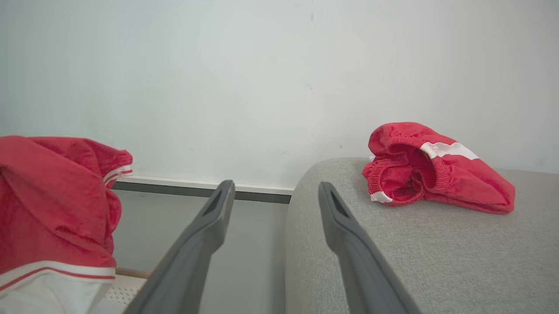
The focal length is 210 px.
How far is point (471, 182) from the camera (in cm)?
26.1
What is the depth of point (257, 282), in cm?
55.5
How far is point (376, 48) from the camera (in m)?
0.54
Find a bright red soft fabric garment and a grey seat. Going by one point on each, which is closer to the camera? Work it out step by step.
Bright red soft fabric garment: at (424, 168), depth ≈ 29.0 cm
Grey seat: at (472, 258), depth ≈ 22.2 cm
Compare the depths: 22.2 < 29.0
Closer to the camera: grey seat
